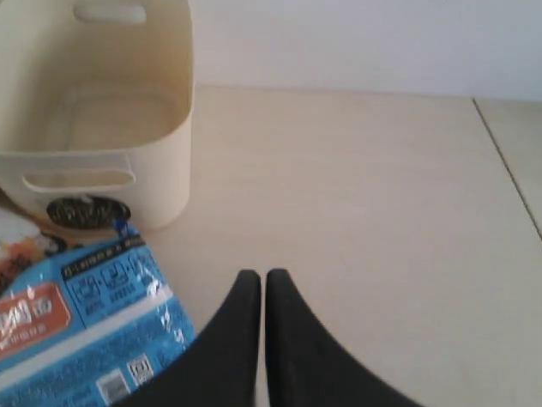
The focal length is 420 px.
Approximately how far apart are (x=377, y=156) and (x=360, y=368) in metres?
0.470

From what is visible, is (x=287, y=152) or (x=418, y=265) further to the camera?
(x=287, y=152)

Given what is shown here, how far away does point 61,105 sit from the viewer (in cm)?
50.3

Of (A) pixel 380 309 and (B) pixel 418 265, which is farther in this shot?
(B) pixel 418 265

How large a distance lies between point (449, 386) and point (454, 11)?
394 millimetres

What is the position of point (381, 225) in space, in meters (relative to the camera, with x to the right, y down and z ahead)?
(0.120, 0.024, 0.462)

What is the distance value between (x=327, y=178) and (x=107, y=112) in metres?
0.281

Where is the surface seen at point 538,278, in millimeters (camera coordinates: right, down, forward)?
(274, 76, 441)

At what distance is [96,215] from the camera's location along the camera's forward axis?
0.382 meters

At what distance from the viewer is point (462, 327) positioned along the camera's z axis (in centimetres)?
40.4

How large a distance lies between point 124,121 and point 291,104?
214 mm

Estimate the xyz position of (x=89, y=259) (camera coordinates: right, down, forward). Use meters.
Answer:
(-0.133, 0.041, 0.314)

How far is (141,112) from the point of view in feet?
1.721

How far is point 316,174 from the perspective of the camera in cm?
49.6

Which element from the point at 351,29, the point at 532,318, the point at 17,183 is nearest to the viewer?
the point at 17,183

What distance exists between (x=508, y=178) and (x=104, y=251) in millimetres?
463

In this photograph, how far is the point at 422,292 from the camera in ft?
1.379

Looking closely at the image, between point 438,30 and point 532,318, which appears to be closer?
point 532,318

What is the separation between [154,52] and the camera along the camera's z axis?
0.489 m

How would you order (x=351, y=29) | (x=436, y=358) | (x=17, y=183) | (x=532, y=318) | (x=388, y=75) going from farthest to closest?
1. (x=388, y=75)
2. (x=351, y=29)
3. (x=532, y=318)
4. (x=436, y=358)
5. (x=17, y=183)

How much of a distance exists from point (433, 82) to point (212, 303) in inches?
16.22

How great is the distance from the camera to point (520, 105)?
1.977ft

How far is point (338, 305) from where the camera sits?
0.405 m
